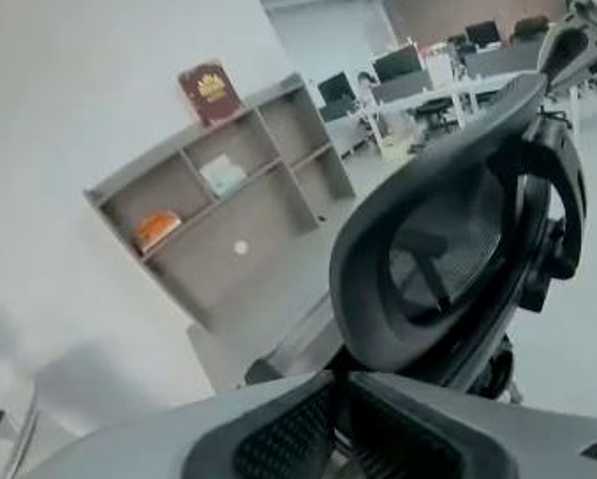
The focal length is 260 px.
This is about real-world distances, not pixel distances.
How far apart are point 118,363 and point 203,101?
1034 millimetres

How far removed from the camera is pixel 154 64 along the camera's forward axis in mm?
830

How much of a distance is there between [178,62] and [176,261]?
29.54 inches

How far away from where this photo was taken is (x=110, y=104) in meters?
0.784

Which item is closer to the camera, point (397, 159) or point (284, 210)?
point (284, 210)

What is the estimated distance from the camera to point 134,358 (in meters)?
0.933

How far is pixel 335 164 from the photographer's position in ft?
4.001

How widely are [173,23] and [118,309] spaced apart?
1077 millimetres

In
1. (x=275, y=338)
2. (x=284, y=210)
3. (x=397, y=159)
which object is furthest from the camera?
(x=397, y=159)

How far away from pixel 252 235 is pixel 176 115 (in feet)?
1.827

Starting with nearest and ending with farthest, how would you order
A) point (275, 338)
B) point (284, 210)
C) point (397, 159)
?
point (275, 338), point (284, 210), point (397, 159)

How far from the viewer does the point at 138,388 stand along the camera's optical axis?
3.095ft

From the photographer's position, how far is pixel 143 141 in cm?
87.0

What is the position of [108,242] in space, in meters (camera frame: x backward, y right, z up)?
(-0.855, -0.668, -0.008)

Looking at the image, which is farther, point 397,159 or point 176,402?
point 397,159

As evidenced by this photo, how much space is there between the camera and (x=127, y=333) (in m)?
0.916

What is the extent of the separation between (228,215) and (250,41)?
0.755 metres

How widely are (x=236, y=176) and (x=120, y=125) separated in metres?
0.452

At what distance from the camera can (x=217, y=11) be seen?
2.934 ft

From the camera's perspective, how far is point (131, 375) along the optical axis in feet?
3.039

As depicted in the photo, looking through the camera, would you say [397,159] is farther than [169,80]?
Yes

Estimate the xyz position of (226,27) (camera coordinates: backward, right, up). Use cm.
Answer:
(-93.0, -32.2, 86.8)

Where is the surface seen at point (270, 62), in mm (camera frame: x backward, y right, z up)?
(-1060, -143, 778)
